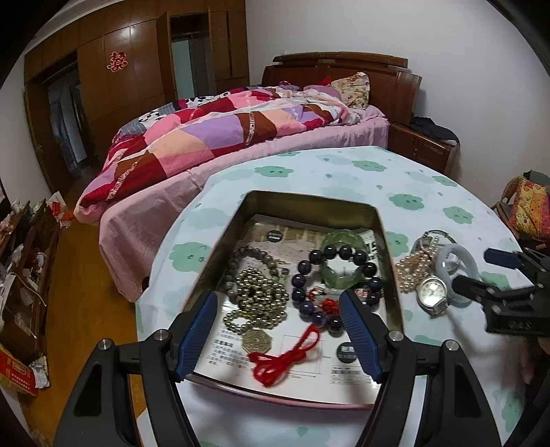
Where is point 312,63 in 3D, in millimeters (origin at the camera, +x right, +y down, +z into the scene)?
(388, -1887, 1702)

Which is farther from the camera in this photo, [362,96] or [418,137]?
[362,96]

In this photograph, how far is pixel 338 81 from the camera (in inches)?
57.02

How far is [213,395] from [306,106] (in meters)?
1.408

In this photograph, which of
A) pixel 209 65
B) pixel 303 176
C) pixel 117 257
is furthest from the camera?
pixel 209 65

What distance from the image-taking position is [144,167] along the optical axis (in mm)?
644

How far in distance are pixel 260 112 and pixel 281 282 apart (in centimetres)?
100.8

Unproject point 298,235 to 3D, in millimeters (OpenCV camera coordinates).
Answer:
(24, -1, 243)

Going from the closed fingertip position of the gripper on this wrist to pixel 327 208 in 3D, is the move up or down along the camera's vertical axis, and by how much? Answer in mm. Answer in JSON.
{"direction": "up", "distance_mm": 67}

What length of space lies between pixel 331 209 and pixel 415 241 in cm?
12.4

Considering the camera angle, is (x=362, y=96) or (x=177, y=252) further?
(x=362, y=96)

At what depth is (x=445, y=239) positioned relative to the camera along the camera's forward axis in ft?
0.750

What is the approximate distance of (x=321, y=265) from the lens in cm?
19.3

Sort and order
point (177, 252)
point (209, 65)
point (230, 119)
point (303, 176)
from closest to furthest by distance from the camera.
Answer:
point (177, 252), point (303, 176), point (230, 119), point (209, 65)

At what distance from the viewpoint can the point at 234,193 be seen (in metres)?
0.308

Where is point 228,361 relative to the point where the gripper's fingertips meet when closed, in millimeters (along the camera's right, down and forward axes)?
(-35, 57, 3)

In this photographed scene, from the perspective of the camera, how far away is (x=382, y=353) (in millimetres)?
64

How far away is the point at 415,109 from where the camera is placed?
130.2 cm

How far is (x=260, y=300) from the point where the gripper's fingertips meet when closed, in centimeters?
3.9

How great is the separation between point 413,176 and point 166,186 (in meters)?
0.745

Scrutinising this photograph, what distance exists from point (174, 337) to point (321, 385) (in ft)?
0.363

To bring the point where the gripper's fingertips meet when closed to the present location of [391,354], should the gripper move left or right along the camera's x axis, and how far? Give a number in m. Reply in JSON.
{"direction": "right", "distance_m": 0.044}

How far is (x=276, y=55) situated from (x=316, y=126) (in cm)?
220.7

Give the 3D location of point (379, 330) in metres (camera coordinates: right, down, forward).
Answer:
(0.042, 0.039, 0.074)

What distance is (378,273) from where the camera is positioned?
0.182 metres

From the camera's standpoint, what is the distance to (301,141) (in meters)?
0.961

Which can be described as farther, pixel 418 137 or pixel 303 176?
pixel 418 137
